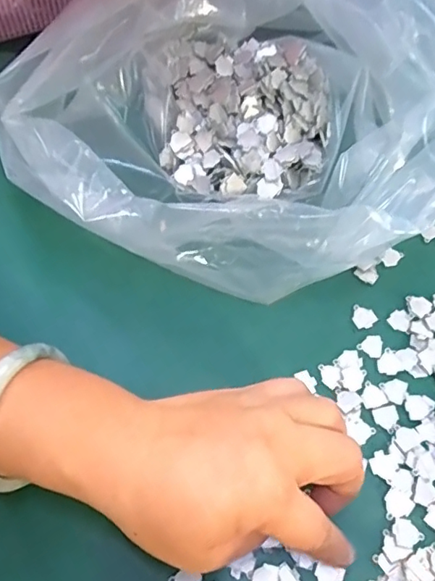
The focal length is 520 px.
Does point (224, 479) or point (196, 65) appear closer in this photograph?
point (224, 479)

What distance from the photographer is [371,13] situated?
0.341 meters

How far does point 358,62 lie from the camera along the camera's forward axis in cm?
35.6

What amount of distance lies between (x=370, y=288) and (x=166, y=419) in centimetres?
16.9

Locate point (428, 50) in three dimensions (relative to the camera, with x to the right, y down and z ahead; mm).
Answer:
(128, -144, 320)

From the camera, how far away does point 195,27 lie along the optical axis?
38.5cm

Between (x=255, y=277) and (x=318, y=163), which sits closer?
(x=255, y=277)

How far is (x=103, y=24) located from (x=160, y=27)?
0.134 ft

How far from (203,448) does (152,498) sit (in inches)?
1.09

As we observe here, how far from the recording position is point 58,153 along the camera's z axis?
0.962 feet

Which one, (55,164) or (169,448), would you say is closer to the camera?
(169,448)

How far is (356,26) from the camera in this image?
0.356 m

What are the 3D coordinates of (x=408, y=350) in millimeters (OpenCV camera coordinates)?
(114, 36, 305)

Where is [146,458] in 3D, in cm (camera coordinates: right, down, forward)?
(-2.9, 6.9, 20.9)

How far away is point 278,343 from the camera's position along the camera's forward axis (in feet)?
1.021

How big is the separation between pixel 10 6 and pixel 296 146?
9.68 inches

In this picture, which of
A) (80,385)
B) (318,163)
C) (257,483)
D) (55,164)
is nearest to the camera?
(257,483)

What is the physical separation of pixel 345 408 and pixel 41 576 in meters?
0.176

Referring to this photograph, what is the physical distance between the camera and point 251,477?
0.201 meters

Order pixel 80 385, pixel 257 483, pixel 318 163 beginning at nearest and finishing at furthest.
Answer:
1. pixel 257 483
2. pixel 80 385
3. pixel 318 163

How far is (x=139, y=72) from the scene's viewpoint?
0.371 meters

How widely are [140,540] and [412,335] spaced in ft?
0.643

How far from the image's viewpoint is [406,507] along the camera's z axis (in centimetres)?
26.0
